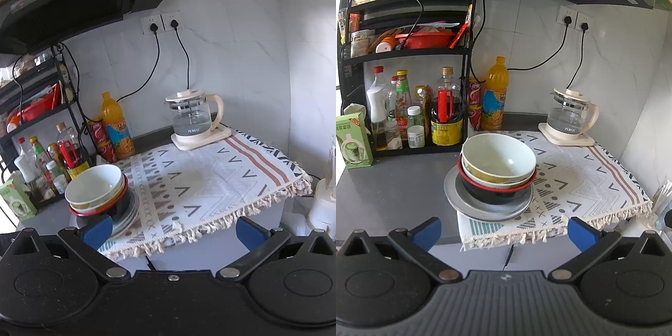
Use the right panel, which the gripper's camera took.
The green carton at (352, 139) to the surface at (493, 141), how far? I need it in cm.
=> Roughly 39.2 cm
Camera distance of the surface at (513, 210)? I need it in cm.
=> Roughly 38.0 cm
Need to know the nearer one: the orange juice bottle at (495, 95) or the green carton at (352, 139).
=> The green carton
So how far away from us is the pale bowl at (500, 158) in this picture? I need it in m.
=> Roughly 0.440 m
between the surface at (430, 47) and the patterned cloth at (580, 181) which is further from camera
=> The patterned cloth at (580, 181)
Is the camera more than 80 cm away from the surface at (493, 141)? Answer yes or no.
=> No
